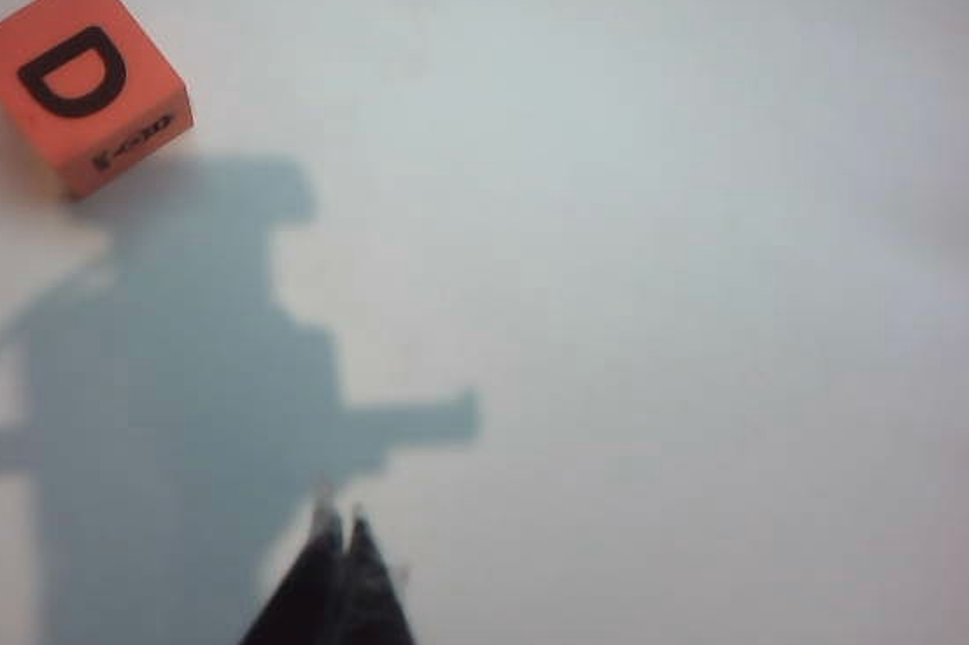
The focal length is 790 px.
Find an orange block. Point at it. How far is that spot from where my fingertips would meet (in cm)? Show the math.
Where the fingertips would meet: at (343, 539), depth ≈ 9.6 cm
Orange block: at (70, 65), depth ≈ 26.8 cm
Ahead = object depth - fingertip depth = 26.8 - 9.6 = 17.2 cm
Right of the fingertips ≈ -10.8 cm
Down from the fingertips ≈ -9.2 cm
Distance = sqrt(ahead^2 + right^2 + down^2) = sqrt(17.2^2 + (-10.8)^2 + (-9.2)^2) = 22.3 cm
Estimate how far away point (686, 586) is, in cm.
34.4
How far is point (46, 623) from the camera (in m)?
0.28
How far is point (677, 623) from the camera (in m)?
0.34
